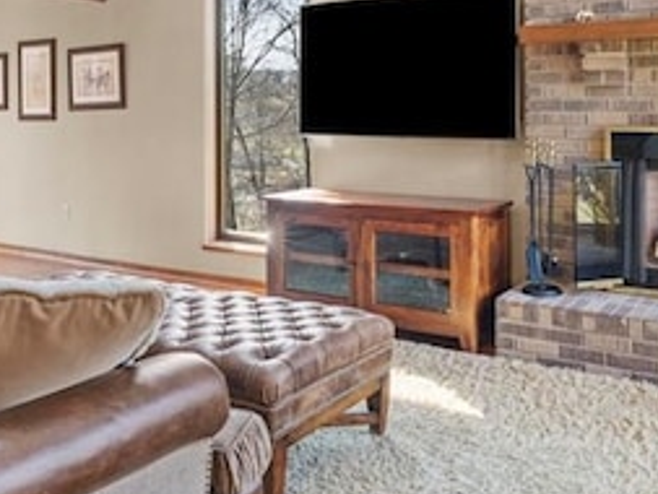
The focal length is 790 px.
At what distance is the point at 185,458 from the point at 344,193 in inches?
121

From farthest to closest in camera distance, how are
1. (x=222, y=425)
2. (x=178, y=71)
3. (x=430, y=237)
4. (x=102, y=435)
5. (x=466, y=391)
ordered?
(x=178, y=71), (x=430, y=237), (x=466, y=391), (x=222, y=425), (x=102, y=435)

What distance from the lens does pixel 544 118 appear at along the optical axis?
3876 mm

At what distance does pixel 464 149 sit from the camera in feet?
14.1

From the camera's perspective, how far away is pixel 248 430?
5.79ft

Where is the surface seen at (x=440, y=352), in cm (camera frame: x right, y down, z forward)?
(54, 48, 384)

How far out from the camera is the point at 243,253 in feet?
17.4

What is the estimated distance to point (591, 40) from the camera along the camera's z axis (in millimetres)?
3615

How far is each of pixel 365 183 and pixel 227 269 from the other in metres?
1.25

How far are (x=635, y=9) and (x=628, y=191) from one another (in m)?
0.86

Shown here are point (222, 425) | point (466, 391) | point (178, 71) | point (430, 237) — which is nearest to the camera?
point (222, 425)

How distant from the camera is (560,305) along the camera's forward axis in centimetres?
357

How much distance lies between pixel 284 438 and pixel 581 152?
2.27m

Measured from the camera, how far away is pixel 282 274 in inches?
175

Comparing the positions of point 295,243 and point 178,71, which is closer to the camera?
point 295,243

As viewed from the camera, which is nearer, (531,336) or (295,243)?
(531,336)

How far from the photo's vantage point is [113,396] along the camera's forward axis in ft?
4.58

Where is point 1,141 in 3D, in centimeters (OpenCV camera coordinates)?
(-279, -93, 676)

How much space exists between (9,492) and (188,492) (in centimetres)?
44

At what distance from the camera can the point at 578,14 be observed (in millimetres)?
3659

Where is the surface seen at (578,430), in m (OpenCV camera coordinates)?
(0.90, 0.64, 2.90)

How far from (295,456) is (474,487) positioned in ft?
1.98

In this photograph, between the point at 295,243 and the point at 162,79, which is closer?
the point at 295,243
